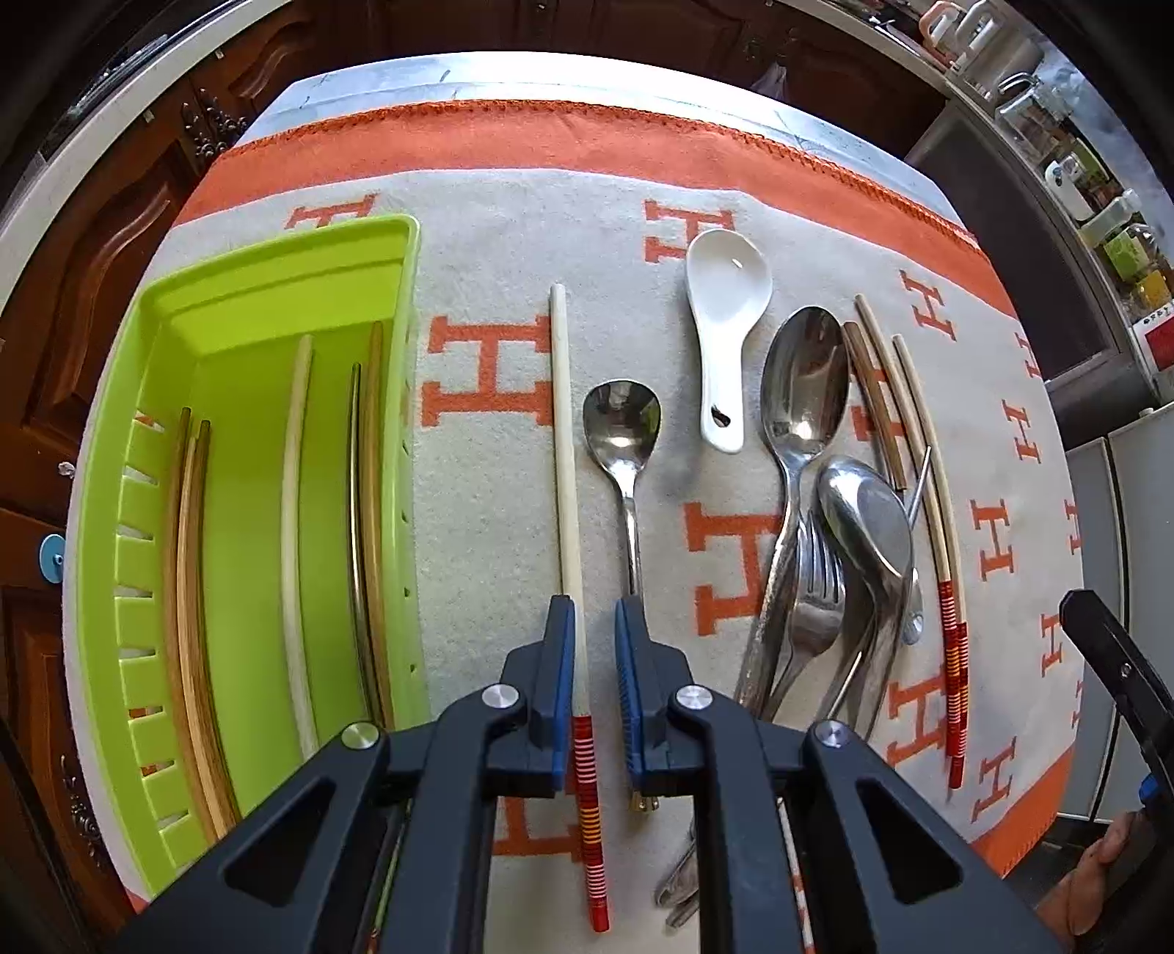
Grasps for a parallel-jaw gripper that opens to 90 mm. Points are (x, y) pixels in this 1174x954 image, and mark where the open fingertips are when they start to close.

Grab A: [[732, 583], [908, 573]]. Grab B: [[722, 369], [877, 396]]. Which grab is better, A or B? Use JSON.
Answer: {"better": "A", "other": "off_balance"}

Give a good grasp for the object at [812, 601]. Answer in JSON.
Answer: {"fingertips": [[751, 528], [846, 732]]}

